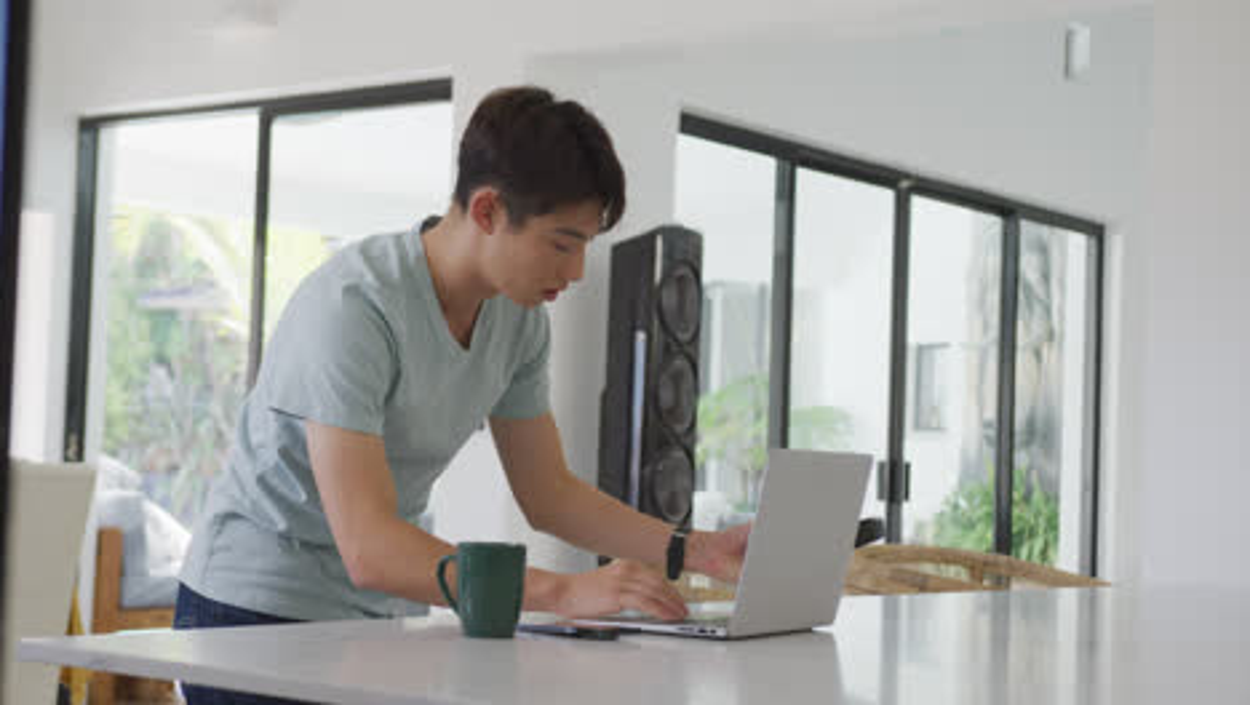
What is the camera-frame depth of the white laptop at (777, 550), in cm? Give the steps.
Opposite edges: (580, 621), (833, 621)
Physical span across the view ~ 26.7 cm
Span in the image = 833 - 580 = 253 px
Focal length ~ 2620 px
Depth = focal length * physical span / span in the image = 2620 * 26.7 / 253 = 276.5 cm
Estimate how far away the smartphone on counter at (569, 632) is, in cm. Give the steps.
Opposite edges: (519, 625), (619, 636)
Physical span across the view ~ 10.3 cm
Span in the image = sqrt((619 - 519)**2 + (636 - 625)**2) = 101 px
Depth = focal length * physical span / span in the image = 2620 * 10.3 / 101 = 267.2 cm
